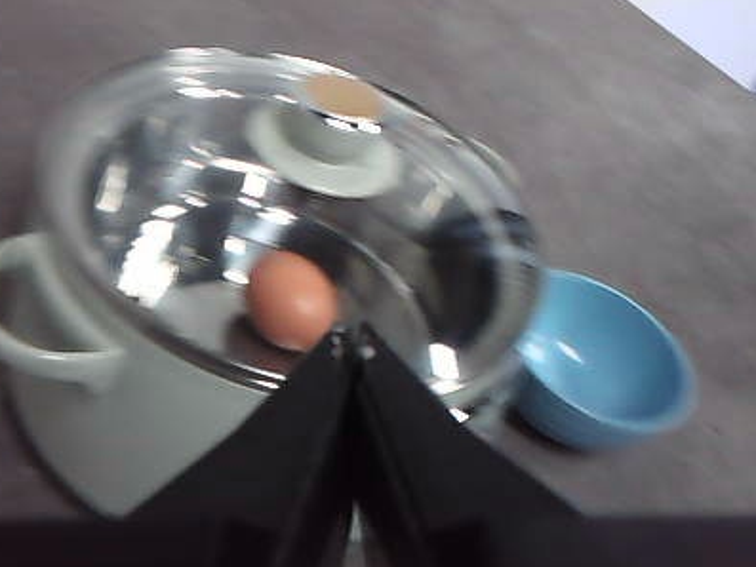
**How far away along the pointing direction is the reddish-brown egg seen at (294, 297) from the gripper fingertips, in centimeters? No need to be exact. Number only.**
28

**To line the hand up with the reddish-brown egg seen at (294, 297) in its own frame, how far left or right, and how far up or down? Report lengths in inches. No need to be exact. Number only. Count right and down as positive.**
[-1, 6]

